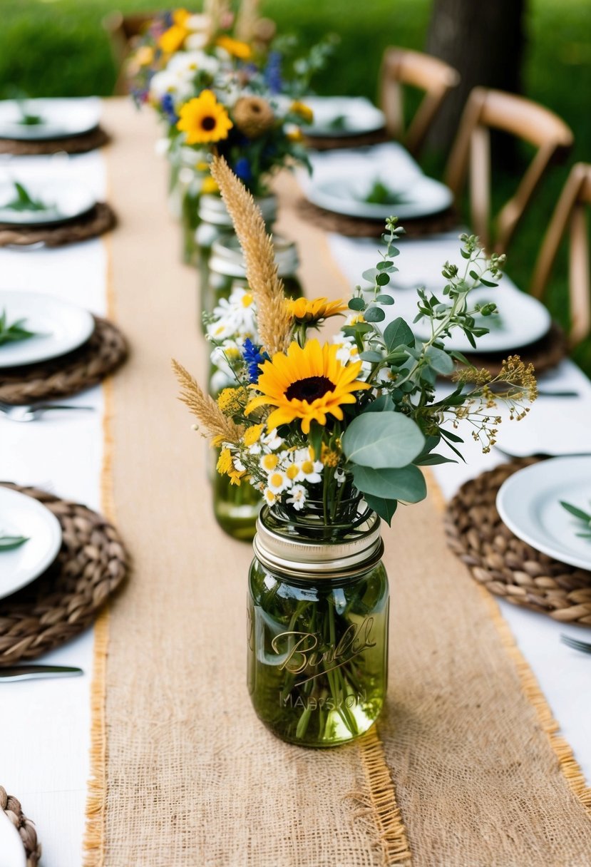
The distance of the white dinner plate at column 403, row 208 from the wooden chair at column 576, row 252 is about thirty-one centimetres.
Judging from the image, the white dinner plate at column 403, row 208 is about twenty-six centimetres long.
